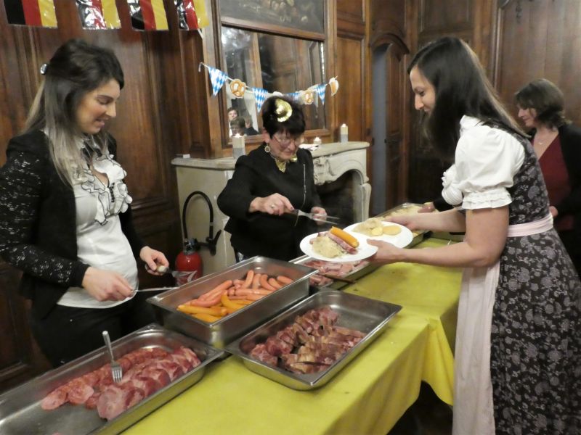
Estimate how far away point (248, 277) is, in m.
1.58
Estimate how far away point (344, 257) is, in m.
1.59
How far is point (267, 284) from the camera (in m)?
1.54
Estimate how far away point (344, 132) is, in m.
4.23
